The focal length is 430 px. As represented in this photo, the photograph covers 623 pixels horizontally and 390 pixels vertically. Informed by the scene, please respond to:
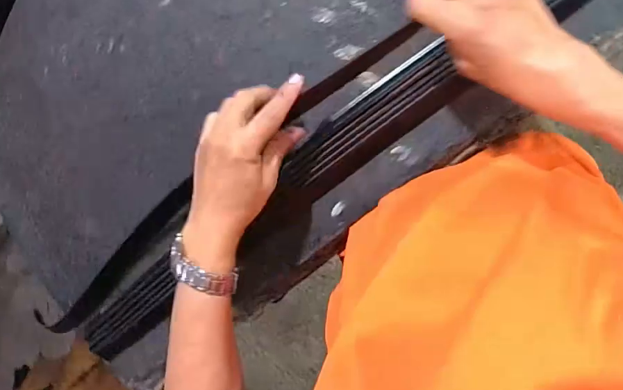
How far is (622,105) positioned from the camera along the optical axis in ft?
0.783

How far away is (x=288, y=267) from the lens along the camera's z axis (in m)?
0.516

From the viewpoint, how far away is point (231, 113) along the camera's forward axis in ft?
1.248

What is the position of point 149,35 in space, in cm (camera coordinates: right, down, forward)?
(-20.9, -17.9, 47.3)

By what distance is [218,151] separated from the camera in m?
0.374

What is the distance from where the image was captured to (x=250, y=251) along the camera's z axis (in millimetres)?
504

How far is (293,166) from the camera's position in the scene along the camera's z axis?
467mm

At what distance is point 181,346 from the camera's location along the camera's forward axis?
37.3 cm

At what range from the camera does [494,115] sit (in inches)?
18.02

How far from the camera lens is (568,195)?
0.315m

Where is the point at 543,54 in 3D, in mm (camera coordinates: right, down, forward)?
(160, -98, 256)

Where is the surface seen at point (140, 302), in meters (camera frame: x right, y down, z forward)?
(-0.244, 0.151, 0.552)
